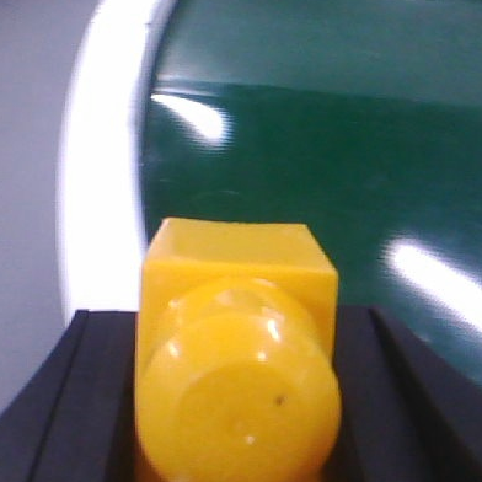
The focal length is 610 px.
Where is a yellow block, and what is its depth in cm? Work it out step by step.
Position in the image: (237, 401)
Opposite edges: (137, 362), (330, 362)
Size in the image = 330 - 137 = 193 px
True size ≈ 2.7 cm
Depth = focal length × true size / size in the image = 610 × 2.7 / 193 = 8.5 cm
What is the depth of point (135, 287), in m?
0.42
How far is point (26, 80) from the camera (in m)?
1.55
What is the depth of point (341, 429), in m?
0.09
